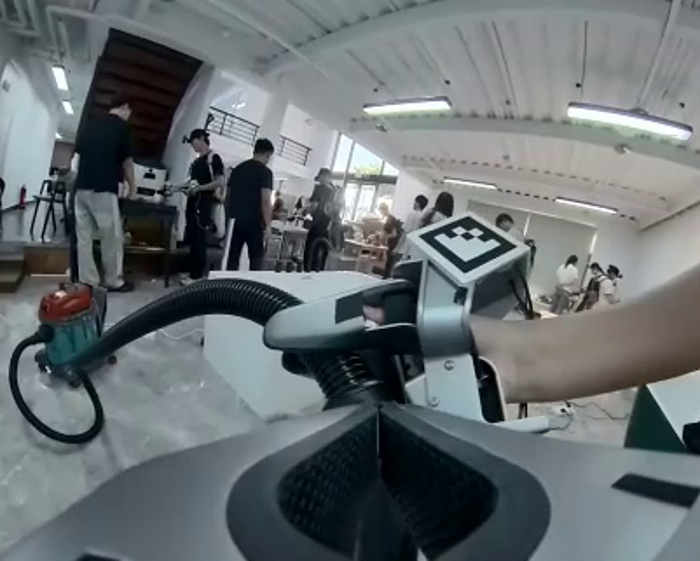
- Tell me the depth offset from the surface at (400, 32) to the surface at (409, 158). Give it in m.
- 3.26 meters
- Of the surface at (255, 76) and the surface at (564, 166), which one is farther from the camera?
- The surface at (564, 166)
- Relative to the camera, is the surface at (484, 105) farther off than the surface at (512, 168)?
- No
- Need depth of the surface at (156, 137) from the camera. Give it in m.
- 3.52 meters
